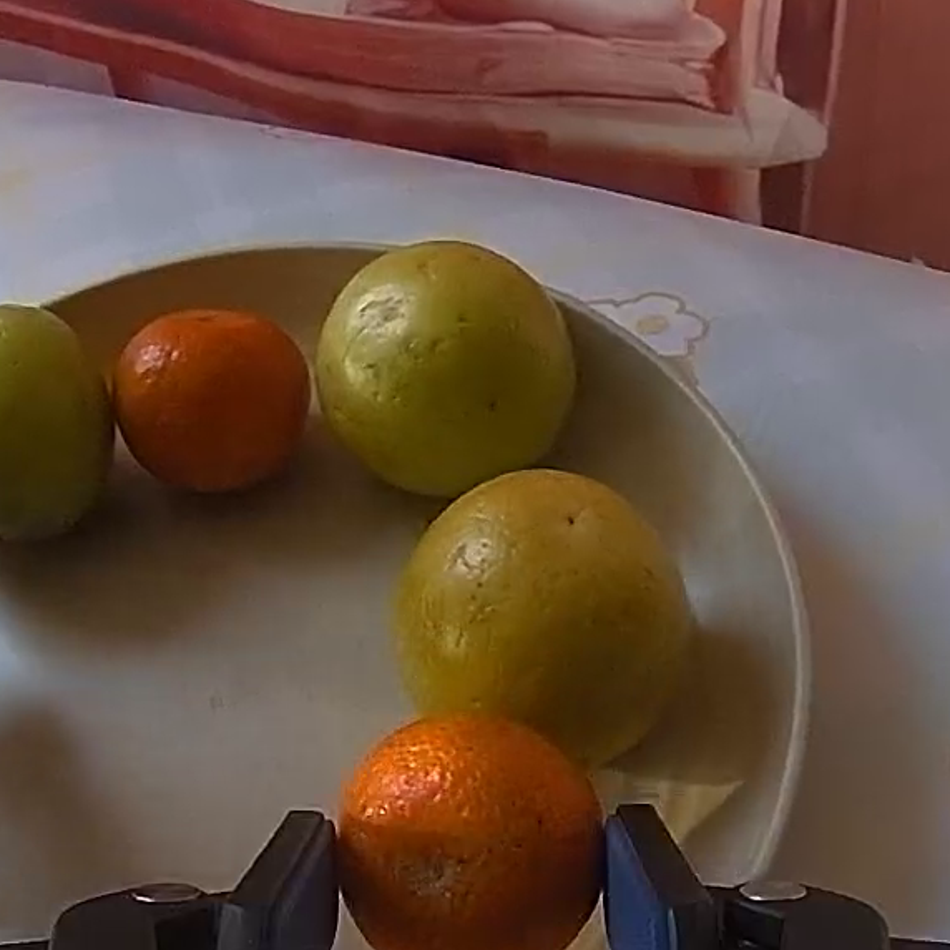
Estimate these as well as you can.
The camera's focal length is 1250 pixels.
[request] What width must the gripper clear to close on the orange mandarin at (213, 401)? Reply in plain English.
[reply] The width of the orange mandarin at (213, 401) is 3.8 centimeters.
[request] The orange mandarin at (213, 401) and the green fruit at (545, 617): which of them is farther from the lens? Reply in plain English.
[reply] In terms of distance to the camera, between the orange mandarin at (213, 401) and the green fruit at (545, 617) the larger belongs to the orange mandarin.
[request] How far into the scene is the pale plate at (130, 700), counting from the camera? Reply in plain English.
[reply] The depth of the pale plate at (130, 700) is 22.0 centimeters.
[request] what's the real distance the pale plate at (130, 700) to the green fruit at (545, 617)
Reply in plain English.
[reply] The direct distance between the pale plate at (130, 700) and the green fruit at (545, 617) works out to 8.6 centimeters.
